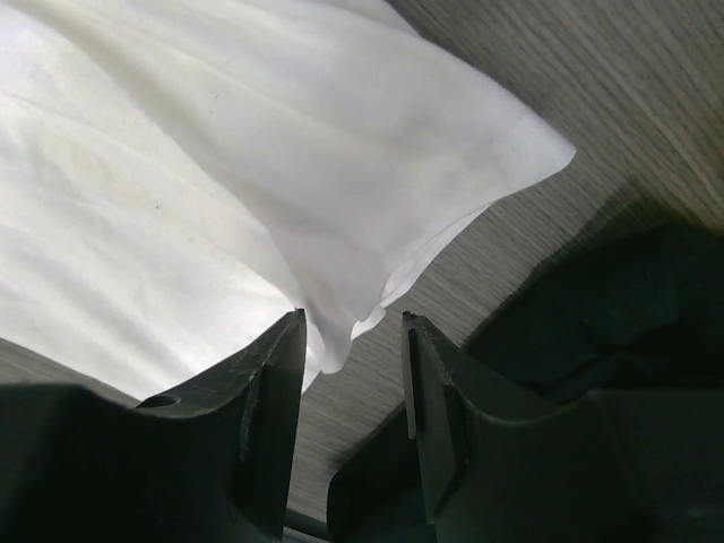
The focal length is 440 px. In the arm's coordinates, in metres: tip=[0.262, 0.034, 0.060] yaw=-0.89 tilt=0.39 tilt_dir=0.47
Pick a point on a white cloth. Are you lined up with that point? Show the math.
White cloth: at (220, 166)
Where the gripper would land: (348, 265)
Offset right in the image ≈ -0.048 m
Offset up in the image ≈ 0.043 m
Image right, in the arm's axes = (cos(yaw), sin(yaw)) = (cos(-0.89), sin(-0.89)) = (0.629, -0.777)
Image up, in the arm's axes = (-sin(yaw), cos(yaw)) = (0.777, 0.629)
Move = offset right × image right + offset up × image up = -0.048 × (0.629, -0.777) + 0.043 × (0.777, 0.629) = (0.003, 0.064) m
Goal = tip + move = (0.262, 0.034) + (0.003, 0.064) = (0.265, 0.098) m
Length of the move = √(0.003² + 0.064²) = 0.064 m
Lined up (within 0.02 m)? 0.064 ≥ 0.02, so no
